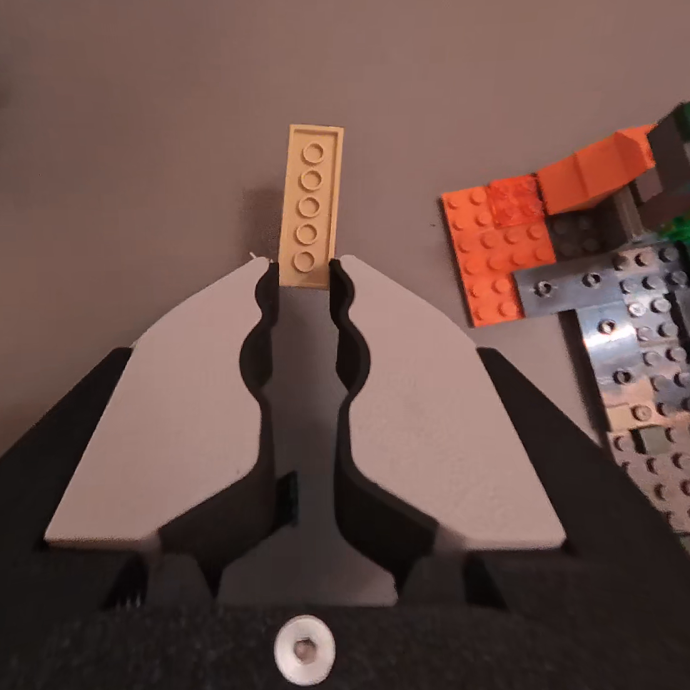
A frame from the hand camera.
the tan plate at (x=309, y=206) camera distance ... 14.0 centimeters.
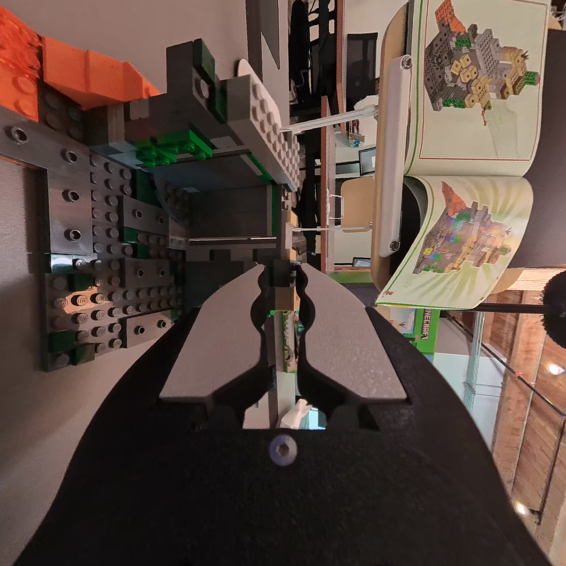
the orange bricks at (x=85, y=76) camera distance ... 9.5 centimeters.
